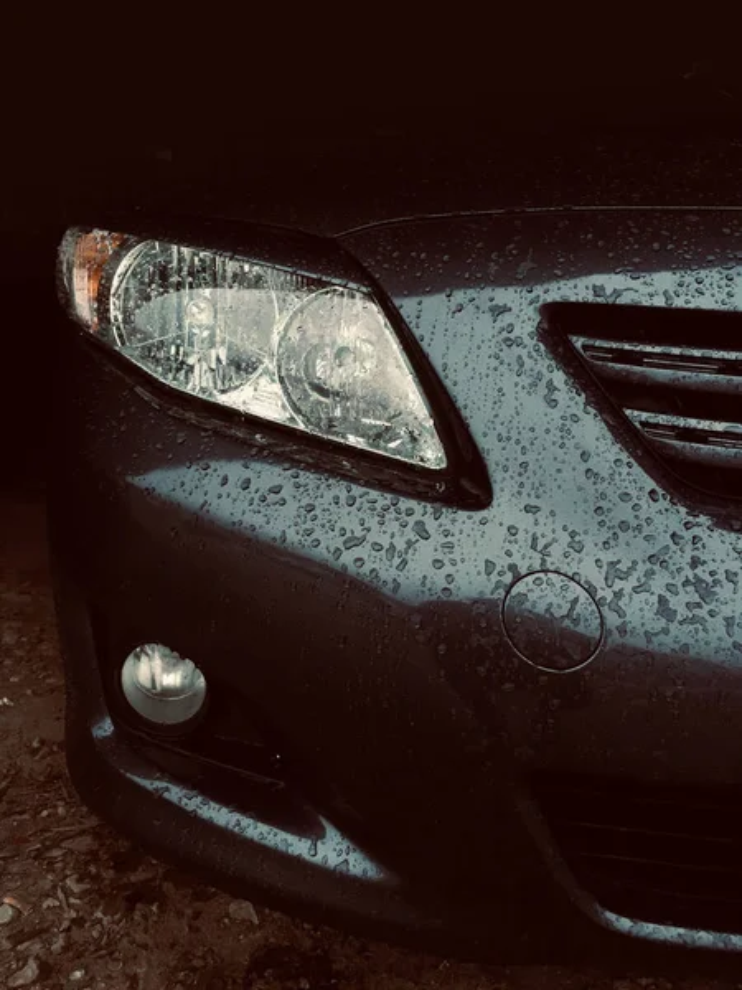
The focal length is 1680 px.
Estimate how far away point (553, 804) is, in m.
1.518
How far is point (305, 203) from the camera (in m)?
1.627
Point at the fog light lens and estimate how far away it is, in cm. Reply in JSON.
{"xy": [162, 685], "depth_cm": 162.0}
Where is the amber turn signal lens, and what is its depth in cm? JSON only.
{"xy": [91, 271], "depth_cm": 168.8}
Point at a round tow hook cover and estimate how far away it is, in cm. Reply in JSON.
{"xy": [553, 621], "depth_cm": 144.6}
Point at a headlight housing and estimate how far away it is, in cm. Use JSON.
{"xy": [253, 340], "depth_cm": 160.1}
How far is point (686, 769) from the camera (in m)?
1.442
